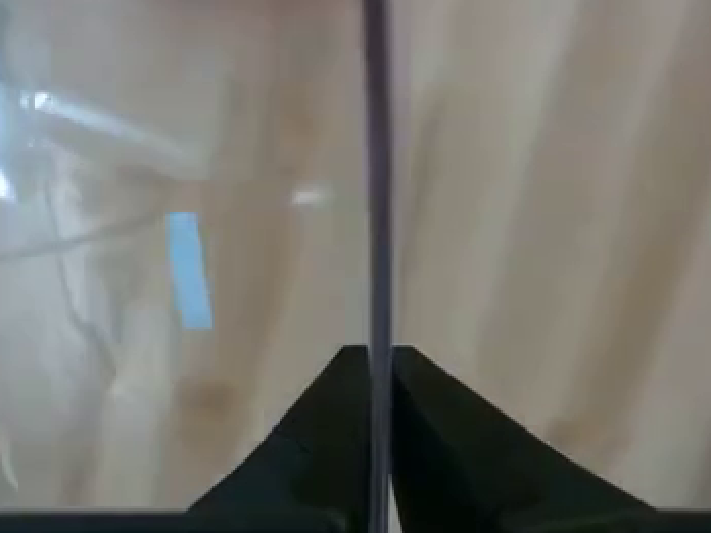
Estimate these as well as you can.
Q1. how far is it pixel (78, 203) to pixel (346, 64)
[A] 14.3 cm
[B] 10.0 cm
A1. A

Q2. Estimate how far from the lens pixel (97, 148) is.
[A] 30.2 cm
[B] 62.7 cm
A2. A

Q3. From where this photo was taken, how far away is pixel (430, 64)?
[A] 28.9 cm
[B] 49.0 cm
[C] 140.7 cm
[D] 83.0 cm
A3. A

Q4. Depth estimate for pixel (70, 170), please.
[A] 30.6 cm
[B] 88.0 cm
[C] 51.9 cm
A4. A

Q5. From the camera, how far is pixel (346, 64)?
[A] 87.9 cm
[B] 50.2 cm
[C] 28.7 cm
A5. C

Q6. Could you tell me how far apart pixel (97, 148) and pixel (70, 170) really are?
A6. 1.8 cm.

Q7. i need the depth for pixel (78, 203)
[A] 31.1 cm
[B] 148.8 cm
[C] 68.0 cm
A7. A

